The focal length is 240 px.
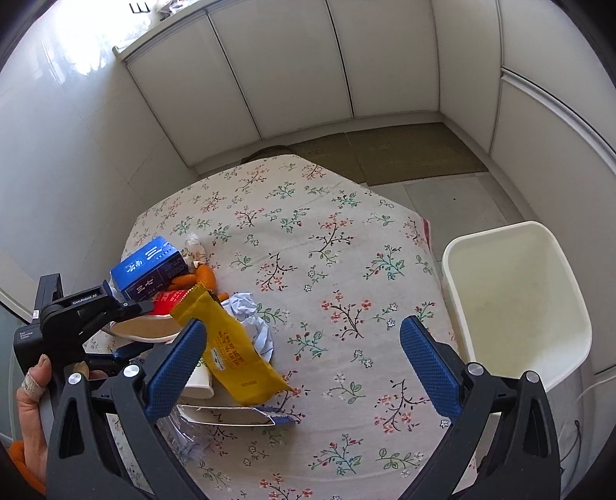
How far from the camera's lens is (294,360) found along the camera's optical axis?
9.26 inches

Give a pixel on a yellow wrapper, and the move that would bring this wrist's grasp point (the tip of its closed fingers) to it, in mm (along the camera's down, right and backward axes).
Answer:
(235, 354), offset (51, -61, -60)

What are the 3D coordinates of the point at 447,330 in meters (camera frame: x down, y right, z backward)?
(0.080, 0.151, -0.206)

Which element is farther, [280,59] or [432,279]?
[280,59]

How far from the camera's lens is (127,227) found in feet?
2.077

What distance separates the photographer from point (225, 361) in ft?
0.645

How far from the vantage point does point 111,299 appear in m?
0.177

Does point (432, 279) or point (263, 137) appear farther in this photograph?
point (263, 137)

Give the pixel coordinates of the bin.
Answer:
[516,300]

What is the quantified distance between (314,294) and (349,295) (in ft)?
0.133

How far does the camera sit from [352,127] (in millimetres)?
916

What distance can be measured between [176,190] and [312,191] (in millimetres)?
815

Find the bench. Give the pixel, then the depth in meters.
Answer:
(347, 231), 0.311 meters

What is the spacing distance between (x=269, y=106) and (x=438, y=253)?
80.9cm

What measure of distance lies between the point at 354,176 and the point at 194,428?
804 mm

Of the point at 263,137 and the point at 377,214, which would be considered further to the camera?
the point at 263,137

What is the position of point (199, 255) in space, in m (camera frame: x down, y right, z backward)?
(0.001, -0.157, -0.335)

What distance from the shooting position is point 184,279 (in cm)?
32.1

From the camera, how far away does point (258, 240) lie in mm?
337

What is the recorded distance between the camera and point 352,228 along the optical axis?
31.1 cm
